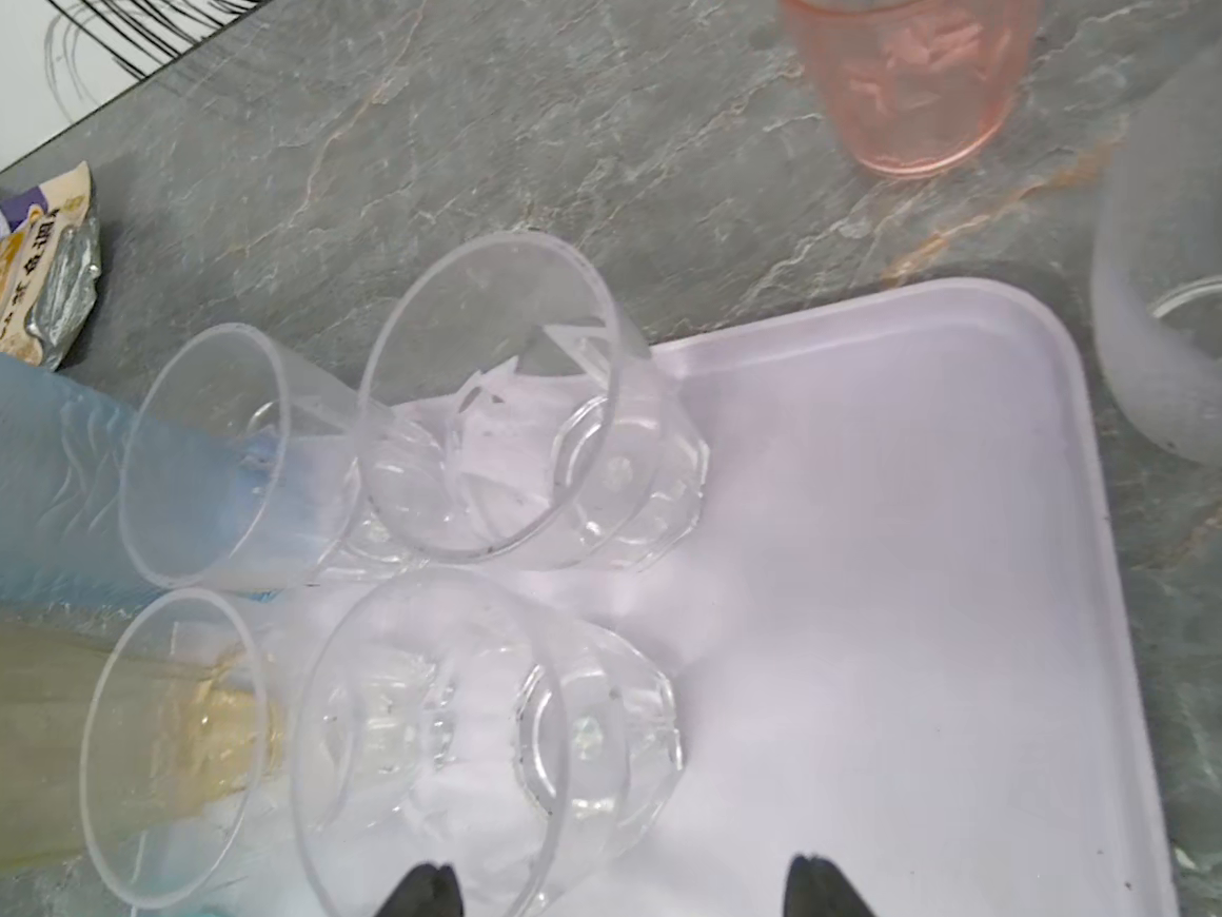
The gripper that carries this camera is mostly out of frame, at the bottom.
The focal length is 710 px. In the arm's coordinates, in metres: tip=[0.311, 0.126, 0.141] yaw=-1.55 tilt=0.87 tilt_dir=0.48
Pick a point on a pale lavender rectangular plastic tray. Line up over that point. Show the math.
Pale lavender rectangular plastic tray: pixel (883, 616)
Spot straight below the gripper: (831, 804)
Gap right in the image ≈ 0.019 m
Gap up in the image ≈ 0.050 m
Image right, in the arm's axes = (cos(yaw), sin(yaw)) = (cos(-1.55), sin(-1.55)) = (0.021, -1.000)
Image up, in the arm's axes = (-sin(yaw), cos(yaw)) = (1.000, 0.021)
Move = gap right × image right + gap up × image up = 0.019 × (0.021, -1.000) + 0.050 × (1.000, 0.021) = (0.050, -0.018) m
Goal = tip + move = (0.311, 0.126) + (0.050, -0.018) = (0.361, 0.108) m
Length of the move = √(0.050² + (-0.018)²) = 0.053 m
Lined up already (within 0.02 m)? 0.053 ≥ 0.02, so no
